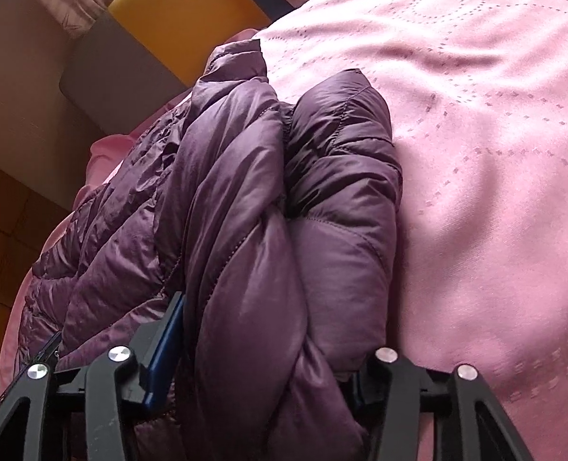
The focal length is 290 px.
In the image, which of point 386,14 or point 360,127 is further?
point 386,14

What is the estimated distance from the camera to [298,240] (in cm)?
10.6

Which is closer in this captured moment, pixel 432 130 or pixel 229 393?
pixel 229 393

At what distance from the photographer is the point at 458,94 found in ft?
0.452

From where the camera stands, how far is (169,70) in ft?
2.778

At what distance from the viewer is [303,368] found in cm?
8.0

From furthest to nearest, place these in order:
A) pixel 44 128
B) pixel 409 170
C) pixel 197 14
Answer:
pixel 44 128
pixel 197 14
pixel 409 170

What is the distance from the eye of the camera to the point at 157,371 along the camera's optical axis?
7.4 centimetres

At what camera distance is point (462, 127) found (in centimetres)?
12.8

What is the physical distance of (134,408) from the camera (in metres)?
0.060

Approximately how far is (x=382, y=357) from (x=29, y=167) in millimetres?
1815

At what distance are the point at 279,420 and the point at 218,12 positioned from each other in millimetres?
1017

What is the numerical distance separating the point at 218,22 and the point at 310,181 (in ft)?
3.057

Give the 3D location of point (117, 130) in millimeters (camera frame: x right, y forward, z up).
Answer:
(-657, 987, 409)

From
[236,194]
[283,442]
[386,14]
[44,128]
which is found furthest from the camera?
[44,128]

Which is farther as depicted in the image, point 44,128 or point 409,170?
point 44,128

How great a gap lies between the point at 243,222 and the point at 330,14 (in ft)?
1.071

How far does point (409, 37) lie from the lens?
0.186 meters

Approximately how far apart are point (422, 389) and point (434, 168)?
105mm

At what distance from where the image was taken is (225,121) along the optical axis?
13.1cm

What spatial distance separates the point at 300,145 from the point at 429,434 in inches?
5.06

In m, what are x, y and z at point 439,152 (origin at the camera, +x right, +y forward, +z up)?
(0.082, 0.134, 0.040)

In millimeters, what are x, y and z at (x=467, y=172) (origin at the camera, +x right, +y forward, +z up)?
(88, 118, 27)
